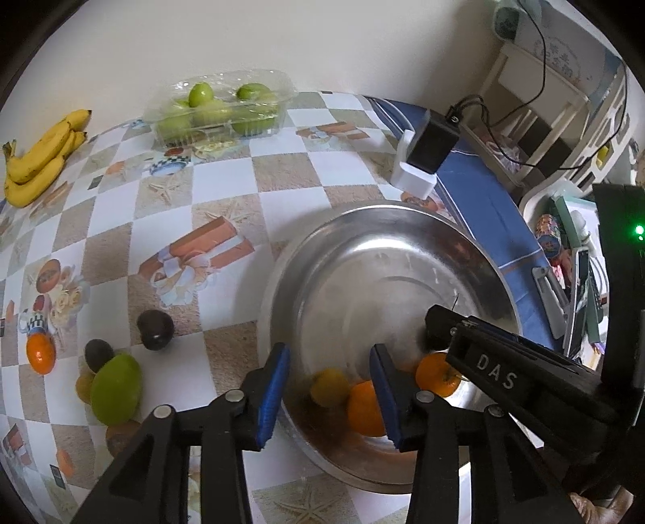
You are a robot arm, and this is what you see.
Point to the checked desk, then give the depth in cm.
225,181, 22 cm
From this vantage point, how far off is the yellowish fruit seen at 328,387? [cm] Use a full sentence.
The depth of the yellowish fruit seen at 328,387 is 15 cm.
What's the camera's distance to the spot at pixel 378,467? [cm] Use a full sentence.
As far as I can tell, the spot at pixel 378,467 is 13 cm from the camera.
